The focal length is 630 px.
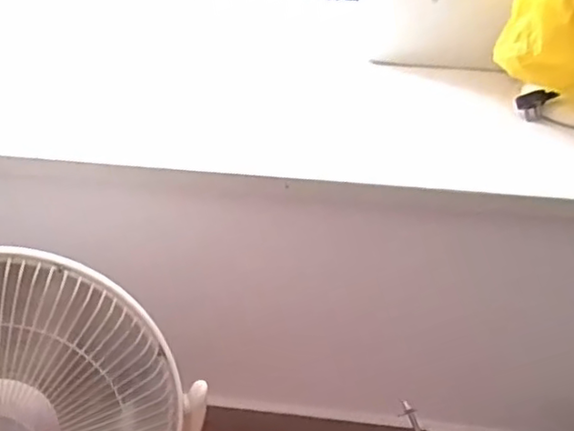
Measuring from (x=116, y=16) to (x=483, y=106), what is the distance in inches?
27.34

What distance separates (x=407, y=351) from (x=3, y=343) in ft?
1.886

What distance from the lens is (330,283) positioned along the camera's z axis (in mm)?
882

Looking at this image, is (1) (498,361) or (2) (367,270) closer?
(2) (367,270)

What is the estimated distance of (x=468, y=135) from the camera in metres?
0.950

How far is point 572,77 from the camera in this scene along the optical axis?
0.826m

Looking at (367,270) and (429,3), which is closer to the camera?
(367,270)

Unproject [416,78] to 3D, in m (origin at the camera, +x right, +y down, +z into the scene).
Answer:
(0.187, -0.198, 0.974)

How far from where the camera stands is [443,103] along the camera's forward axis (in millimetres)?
953

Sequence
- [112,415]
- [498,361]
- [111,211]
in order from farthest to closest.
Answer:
[498,361] → [111,211] → [112,415]

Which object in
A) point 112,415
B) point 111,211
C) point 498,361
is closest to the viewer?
point 112,415

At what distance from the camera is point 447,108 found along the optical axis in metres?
0.952

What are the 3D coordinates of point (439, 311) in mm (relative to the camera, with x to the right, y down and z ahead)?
(214, 141, 904)

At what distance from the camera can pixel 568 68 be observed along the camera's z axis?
820mm

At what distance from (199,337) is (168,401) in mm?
194

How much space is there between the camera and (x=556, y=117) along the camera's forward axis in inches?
34.84

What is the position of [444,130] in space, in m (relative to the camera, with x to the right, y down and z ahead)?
(0.227, -0.120, 0.961)

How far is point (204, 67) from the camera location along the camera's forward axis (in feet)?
3.428

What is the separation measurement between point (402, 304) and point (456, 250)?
4.36 inches

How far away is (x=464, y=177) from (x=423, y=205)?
201 millimetres

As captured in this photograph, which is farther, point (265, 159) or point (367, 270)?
point (265, 159)

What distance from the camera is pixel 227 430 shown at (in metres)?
1.062

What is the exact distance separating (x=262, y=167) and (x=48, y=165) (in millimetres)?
340
